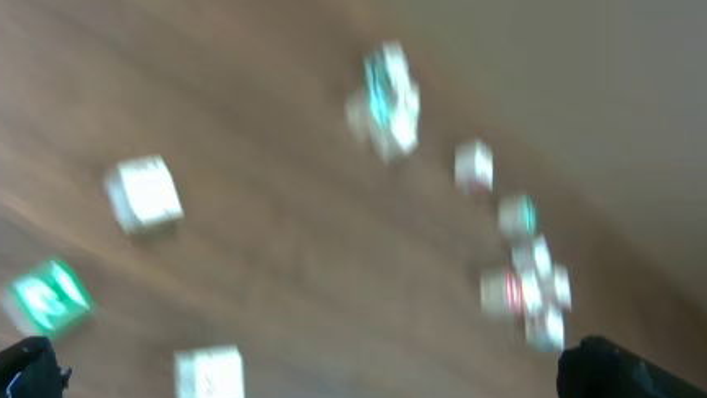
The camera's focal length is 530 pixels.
If a finger tracing straight across the picture must touch the plain pale cube at column 210, row 369 before the green cube at column 46, row 298, does it start from the right or left?

Right.

Measured horizontally, which is nearer the right border of the photo: the plain pale cube at column 210, row 369 or the green cube at column 46, row 298?

The plain pale cube.

